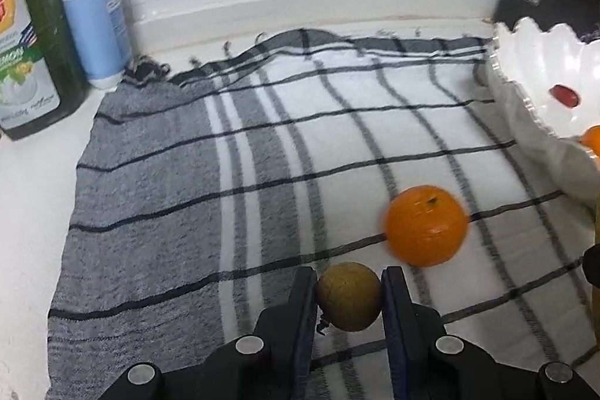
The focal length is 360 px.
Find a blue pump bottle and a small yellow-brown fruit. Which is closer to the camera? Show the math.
Blue pump bottle: at (94, 21), depth ≈ 25.8 cm
Small yellow-brown fruit: at (348, 296), depth ≈ 10.8 cm
Depths: 10.8 < 25.8
Closer: small yellow-brown fruit
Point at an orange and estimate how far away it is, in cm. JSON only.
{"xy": [427, 225], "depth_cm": 18.8}
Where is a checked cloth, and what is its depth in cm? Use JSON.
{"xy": [247, 151], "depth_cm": 26.2}
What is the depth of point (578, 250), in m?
0.22
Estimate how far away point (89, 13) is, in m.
0.25
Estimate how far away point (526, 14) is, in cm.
42.7
